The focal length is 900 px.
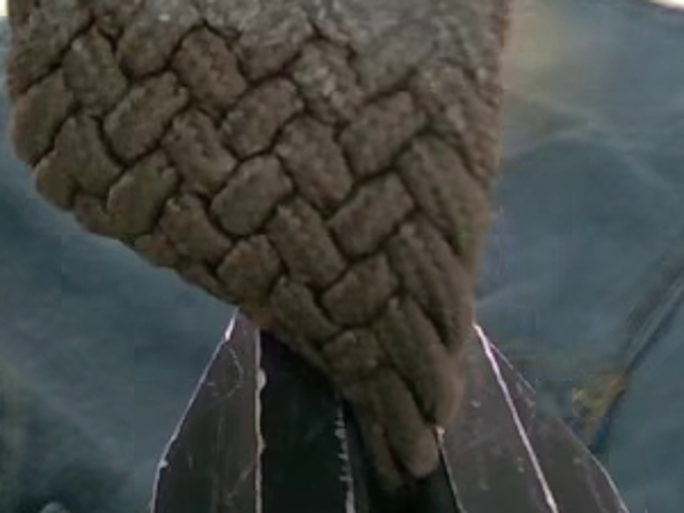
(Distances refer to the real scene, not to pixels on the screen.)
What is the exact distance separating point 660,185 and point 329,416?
0.27 m

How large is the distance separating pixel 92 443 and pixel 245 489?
14.5 centimetres

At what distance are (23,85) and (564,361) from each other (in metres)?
0.20

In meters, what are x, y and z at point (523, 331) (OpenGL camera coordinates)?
(0.050, -0.021, -0.254)

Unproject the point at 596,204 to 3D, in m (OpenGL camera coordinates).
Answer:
(0.083, 0.017, -0.299)

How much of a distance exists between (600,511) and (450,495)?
11 millimetres

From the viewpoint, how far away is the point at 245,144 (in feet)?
0.21

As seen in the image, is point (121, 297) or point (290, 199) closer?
point (290, 199)

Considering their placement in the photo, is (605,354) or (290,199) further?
(605,354)

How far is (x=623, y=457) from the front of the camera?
227 millimetres

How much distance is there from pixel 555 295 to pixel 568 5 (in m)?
0.20

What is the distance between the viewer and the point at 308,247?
65mm

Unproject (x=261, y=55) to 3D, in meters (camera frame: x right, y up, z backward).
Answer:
(-0.006, 0.015, -0.065)

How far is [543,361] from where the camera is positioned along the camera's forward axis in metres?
0.25

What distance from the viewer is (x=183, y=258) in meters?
0.07

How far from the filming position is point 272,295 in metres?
0.07

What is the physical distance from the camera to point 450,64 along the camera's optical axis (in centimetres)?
6.5

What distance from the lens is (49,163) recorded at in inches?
2.74

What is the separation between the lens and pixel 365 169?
65 mm
